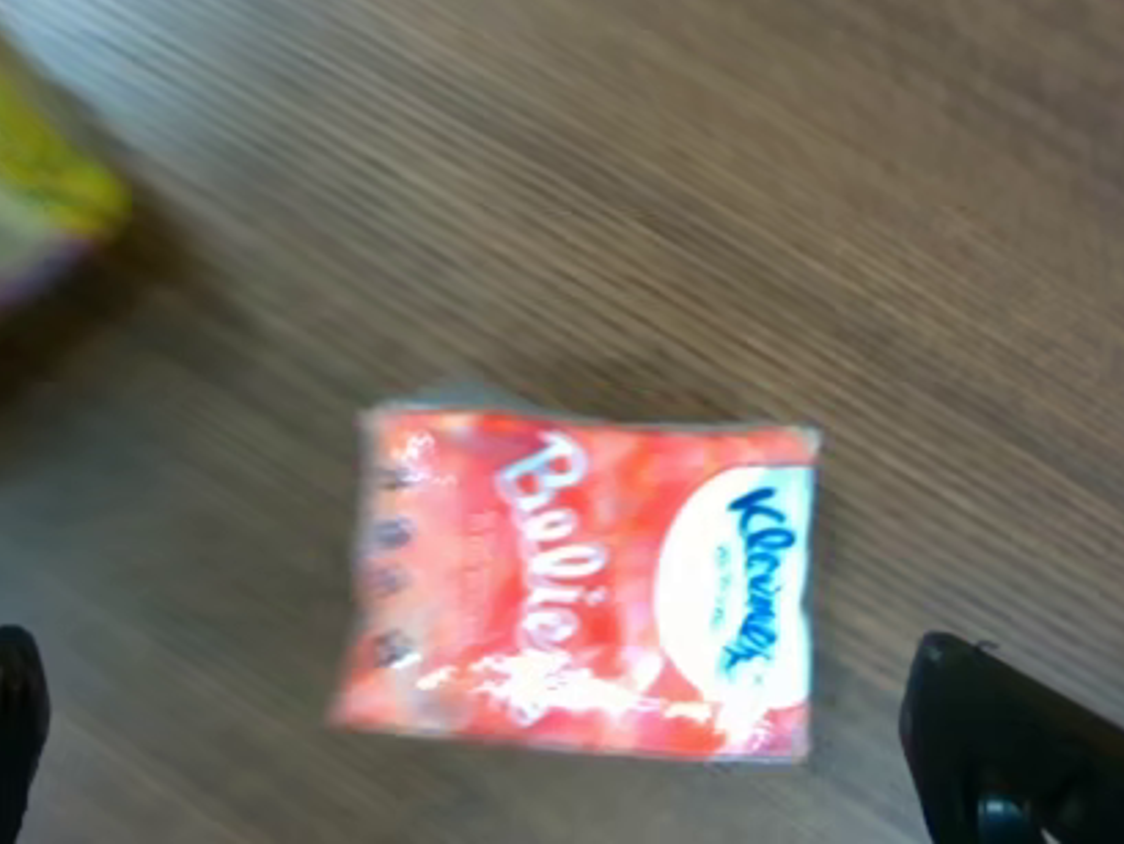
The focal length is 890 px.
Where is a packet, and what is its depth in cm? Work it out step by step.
Position in the image: (583, 545)
Edges: (569, 747), (596, 421)
Span in pixels = √((596 - 569)² + (747 - 421)²) = 327 px
Real span ≈ 4.9 cm
Distance = focal length · real span / span in pixels = 890 · 4.9 / 327 = 13.3 cm
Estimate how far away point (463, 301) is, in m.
0.170
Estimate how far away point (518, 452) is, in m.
0.135
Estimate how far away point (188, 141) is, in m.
0.174
